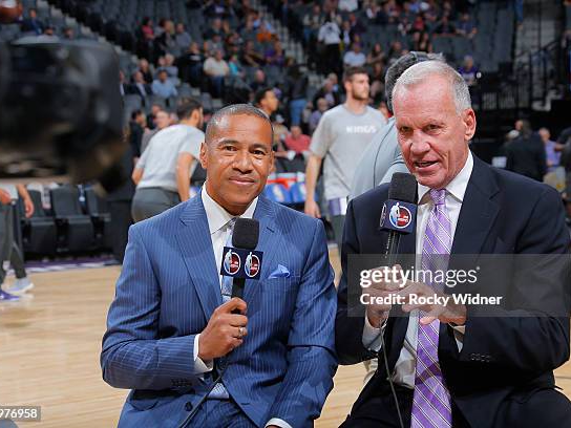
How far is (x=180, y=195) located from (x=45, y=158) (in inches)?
239

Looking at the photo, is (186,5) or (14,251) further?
(186,5)

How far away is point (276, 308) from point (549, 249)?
79 cm

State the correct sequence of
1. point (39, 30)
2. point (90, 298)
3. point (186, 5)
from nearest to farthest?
point (90, 298), point (39, 30), point (186, 5)

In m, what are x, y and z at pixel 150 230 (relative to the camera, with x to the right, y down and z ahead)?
(-0.40, 0.05, 2.89)

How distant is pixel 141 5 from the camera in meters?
19.1

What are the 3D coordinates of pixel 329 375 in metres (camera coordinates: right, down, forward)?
(0.13, 0.47, 2.85)

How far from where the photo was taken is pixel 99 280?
10.3 meters

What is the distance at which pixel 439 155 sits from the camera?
2.69 meters

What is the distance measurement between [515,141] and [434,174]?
1264 centimetres

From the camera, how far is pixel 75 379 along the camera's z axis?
5.45 meters

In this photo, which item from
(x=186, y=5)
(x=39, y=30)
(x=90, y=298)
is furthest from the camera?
(x=186, y=5)

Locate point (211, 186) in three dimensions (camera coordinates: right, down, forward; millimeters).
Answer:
(-220, -83, 2935)

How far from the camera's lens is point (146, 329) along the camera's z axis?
2826mm

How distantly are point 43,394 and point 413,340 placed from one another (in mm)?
2887

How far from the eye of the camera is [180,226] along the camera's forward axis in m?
2.90

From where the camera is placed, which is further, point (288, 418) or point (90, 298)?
point (90, 298)

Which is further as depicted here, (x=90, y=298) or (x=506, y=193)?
(x=90, y=298)

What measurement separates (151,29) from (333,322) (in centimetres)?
1596

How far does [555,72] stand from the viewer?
818 inches

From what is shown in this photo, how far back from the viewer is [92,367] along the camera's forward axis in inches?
227

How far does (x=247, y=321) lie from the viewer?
8.59ft

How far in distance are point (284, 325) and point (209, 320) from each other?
29cm
